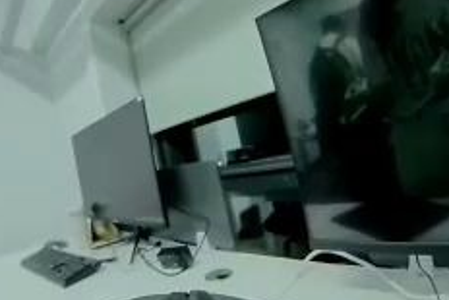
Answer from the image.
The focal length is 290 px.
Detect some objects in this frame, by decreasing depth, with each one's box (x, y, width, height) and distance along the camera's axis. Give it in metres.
black computer monitor: [72, 101, 94, 127]; 0.920 m
black keyboard: [21, 246, 80, 42]; 0.820 m

